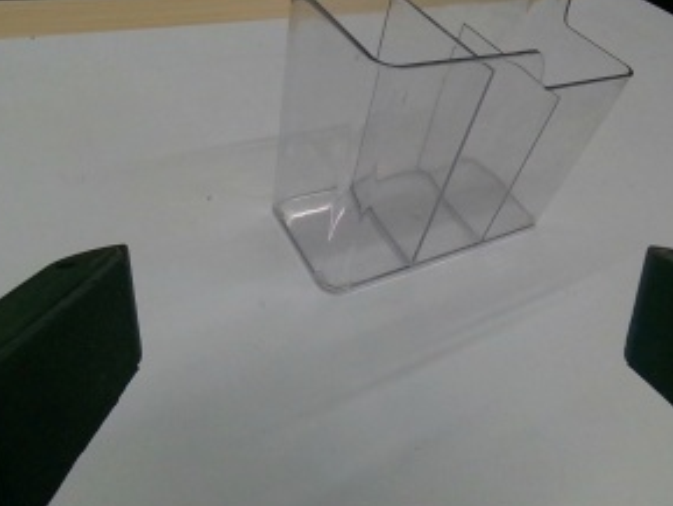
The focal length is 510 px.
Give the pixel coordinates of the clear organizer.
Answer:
(436, 131)

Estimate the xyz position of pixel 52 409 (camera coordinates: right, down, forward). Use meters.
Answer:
(-0.038, 0.021, 0.067)

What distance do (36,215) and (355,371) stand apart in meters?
0.147

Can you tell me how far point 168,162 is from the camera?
0.247 m

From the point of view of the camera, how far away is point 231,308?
196mm

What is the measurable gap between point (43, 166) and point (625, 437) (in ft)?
0.881

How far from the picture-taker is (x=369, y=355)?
0.628ft

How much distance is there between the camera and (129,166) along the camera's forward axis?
0.790 ft

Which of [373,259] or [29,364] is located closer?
[29,364]

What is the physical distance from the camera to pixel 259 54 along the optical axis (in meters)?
0.329

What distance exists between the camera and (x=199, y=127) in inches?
10.57

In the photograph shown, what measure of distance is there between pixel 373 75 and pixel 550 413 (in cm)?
13.9

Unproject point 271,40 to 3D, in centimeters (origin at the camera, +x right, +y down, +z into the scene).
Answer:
(-4.4, -14.3, 34.4)

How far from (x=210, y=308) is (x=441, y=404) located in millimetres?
94

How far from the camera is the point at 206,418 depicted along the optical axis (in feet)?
0.543

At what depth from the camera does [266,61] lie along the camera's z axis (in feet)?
1.064

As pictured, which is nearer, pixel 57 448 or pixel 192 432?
pixel 57 448

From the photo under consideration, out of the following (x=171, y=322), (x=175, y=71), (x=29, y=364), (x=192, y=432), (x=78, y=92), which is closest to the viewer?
(x=29, y=364)
